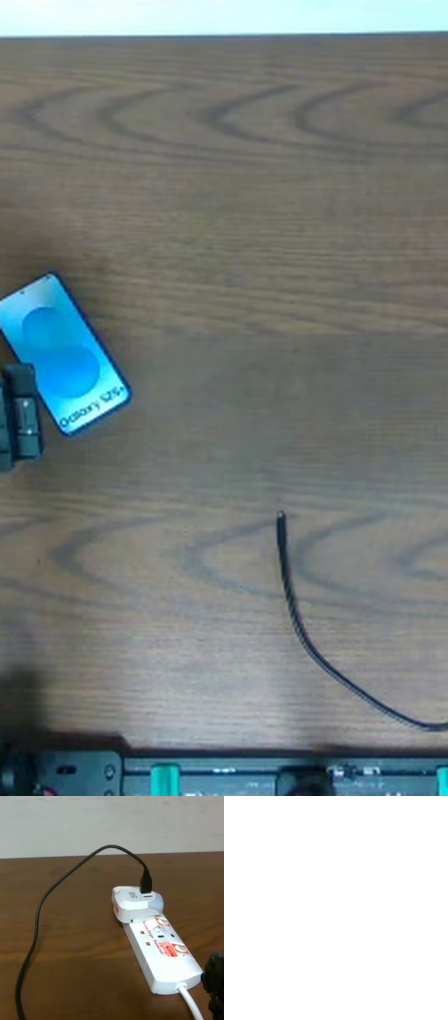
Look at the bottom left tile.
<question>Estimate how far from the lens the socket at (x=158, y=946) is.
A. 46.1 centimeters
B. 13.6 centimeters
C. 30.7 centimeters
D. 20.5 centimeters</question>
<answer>C</answer>
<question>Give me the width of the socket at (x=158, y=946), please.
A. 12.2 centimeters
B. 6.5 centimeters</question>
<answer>B</answer>
